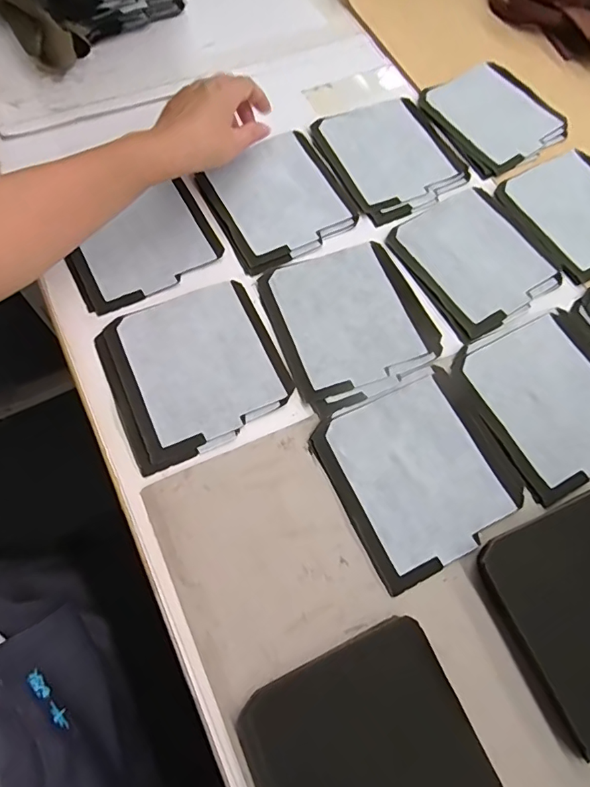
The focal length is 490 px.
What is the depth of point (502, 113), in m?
0.538
